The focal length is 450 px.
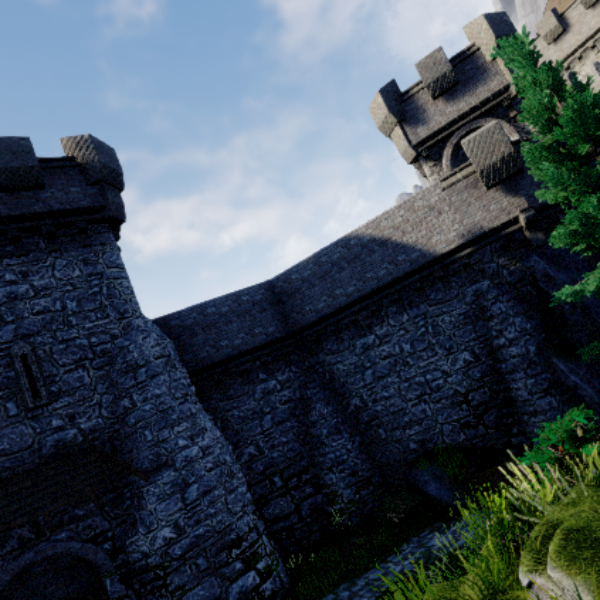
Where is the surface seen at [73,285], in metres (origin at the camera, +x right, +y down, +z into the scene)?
(-7.62, -0.48, 15.99)

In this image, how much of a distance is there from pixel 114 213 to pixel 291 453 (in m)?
11.6

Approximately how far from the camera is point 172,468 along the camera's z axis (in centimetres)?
1441

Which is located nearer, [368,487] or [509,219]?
[509,219]

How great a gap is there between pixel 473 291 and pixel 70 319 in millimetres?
14079

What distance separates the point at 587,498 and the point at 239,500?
1180 centimetres

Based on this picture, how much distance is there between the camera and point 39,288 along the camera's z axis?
15502 millimetres

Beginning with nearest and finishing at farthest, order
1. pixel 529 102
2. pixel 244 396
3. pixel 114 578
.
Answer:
1. pixel 529 102
2. pixel 114 578
3. pixel 244 396

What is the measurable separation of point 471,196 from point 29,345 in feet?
51.0

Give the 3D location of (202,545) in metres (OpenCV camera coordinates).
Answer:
(-2.86, 7.33, 13.78)

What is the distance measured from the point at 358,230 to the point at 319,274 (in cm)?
245

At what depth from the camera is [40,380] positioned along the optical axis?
14.4 m

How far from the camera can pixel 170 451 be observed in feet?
47.9

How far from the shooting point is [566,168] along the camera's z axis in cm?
1054

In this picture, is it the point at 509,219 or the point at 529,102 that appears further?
the point at 509,219

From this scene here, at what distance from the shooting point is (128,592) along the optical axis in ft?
44.2

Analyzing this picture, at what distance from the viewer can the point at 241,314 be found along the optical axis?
19.5 meters

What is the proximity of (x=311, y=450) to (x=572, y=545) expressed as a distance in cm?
1538

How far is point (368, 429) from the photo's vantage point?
1867 cm

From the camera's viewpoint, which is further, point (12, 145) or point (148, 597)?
point (12, 145)

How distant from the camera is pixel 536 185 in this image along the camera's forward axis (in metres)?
15.5

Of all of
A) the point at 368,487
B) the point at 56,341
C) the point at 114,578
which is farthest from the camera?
the point at 368,487

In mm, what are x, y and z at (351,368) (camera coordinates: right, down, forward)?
(2223, 2869, 18978)
